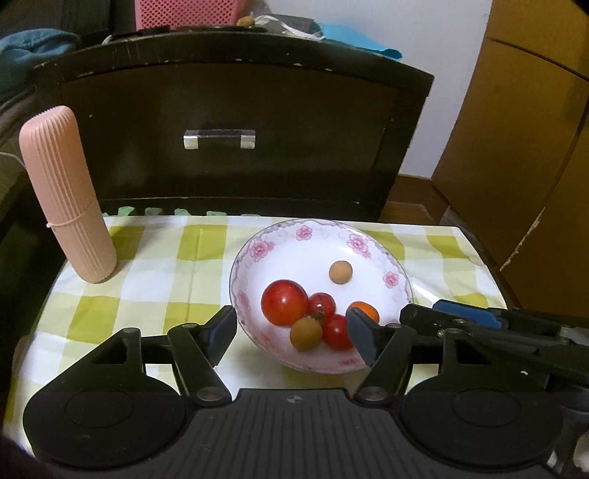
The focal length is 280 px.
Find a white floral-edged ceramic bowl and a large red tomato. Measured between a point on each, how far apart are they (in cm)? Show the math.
White floral-edged ceramic bowl: pixel (297, 250), depth ~ 31.8 cm
Large red tomato: pixel (285, 296), depth ~ 23.6 cm
Gap across the image ~ 4.2 cm
Depth gap = 31.8 - 23.6 = 8.2 cm
Distance = sqrt(gap across the image**2 + depth gap**2) = sqrt(4.2**2 + 8.2**2) = 9.2 cm
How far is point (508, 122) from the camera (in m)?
0.542
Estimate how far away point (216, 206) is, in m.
0.401
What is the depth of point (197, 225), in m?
0.336
